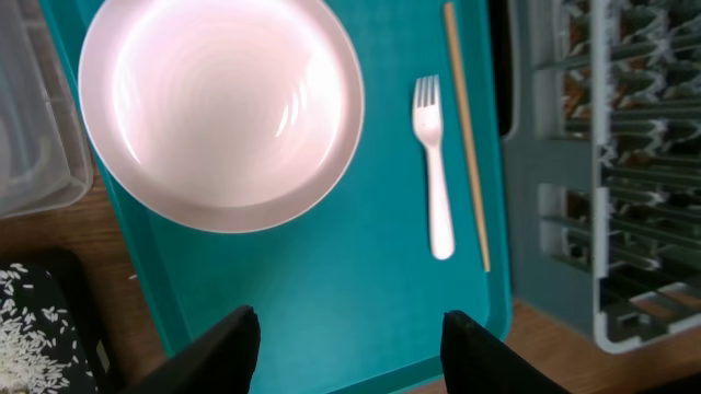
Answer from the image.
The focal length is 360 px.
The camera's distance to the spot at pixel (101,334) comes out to 26.9 cm.
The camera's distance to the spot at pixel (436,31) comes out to 28.6 cm.
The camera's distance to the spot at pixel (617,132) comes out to 33.5 cm.
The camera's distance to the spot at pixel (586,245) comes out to 25.0 cm.
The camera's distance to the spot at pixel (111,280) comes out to 27.0 cm.
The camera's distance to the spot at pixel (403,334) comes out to 33.7 cm.
